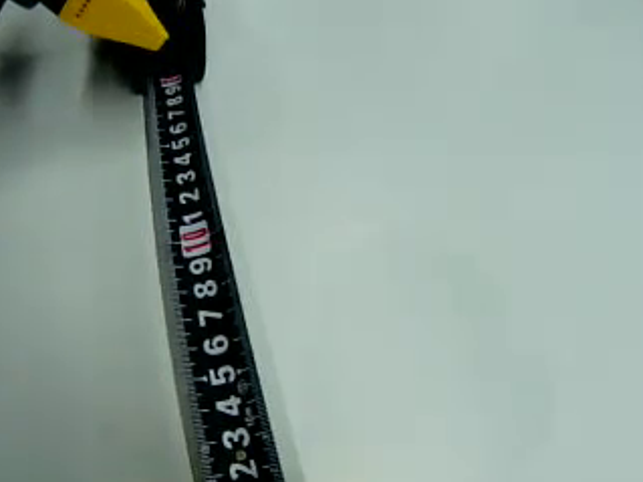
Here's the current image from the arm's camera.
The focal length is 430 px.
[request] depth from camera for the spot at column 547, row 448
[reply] approx. 137 mm
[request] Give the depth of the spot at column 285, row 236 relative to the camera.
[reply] approx. 168 mm
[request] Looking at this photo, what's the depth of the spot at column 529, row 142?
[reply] approx. 222 mm
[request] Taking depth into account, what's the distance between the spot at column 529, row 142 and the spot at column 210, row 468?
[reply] approx. 228 mm
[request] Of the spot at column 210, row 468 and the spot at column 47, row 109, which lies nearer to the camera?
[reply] the spot at column 210, row 468
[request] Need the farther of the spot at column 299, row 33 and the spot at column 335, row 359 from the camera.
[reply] the spot at column 299, row 33
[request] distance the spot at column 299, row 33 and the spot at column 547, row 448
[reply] approx. 255 mm
